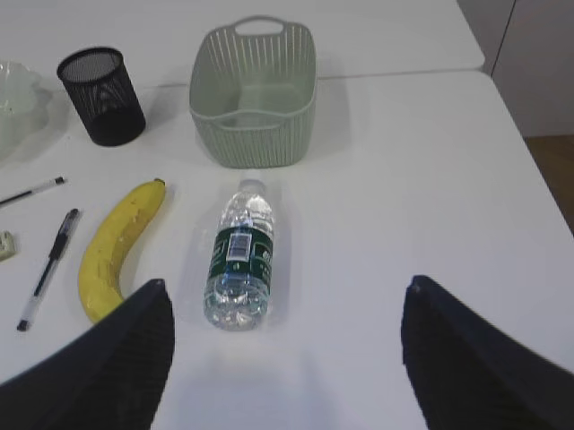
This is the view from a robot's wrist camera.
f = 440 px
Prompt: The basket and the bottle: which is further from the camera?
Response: The basket.

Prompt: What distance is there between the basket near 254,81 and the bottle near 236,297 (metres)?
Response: Roughly 0.389 meters.

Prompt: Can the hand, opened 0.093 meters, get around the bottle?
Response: Yes

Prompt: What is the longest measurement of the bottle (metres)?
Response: 0.166 meters end to end.

